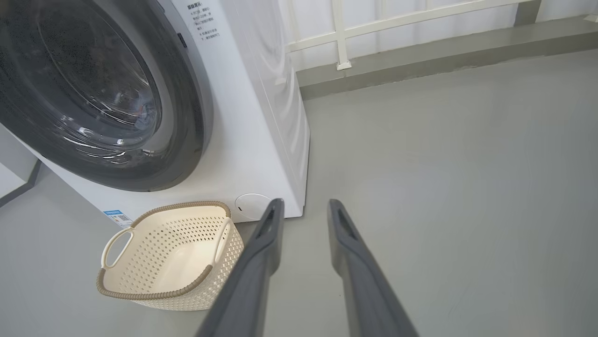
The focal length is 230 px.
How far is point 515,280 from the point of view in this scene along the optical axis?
368mm

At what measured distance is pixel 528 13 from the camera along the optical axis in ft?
3.317

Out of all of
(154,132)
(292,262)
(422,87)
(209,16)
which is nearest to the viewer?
(209,16)

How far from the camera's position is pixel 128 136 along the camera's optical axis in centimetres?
48.5

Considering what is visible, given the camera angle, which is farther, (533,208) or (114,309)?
(114,309)

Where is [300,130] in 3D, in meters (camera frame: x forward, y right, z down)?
(0.666, 0.003, -0.112)

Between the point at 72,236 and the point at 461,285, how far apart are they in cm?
120.5

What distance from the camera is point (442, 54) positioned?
0.999 meters

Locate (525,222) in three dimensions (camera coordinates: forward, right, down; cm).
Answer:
(43.5, 44.8, 10.5)

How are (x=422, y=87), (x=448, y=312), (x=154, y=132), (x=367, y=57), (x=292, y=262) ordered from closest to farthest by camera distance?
(x=448, y=312)
(x=154, y=132)
(x=292, y=262)
(x=422, y=87)
(x=367, y=57)

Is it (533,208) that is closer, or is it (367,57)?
(533,208)

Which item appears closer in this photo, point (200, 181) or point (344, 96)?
point (200, 181)

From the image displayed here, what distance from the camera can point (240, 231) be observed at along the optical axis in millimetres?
600

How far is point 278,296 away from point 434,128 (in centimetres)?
68.0

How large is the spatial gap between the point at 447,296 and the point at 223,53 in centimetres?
53.5

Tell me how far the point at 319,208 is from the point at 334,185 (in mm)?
95

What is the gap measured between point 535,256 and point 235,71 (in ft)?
1.974

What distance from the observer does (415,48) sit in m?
1.126

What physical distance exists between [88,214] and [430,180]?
4.064 ft

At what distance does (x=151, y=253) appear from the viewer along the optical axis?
580 millimetres

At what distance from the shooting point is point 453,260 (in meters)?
0.422

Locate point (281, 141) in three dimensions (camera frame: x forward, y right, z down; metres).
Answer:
(0.483, -0.037, -0.058)

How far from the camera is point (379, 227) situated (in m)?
0.517
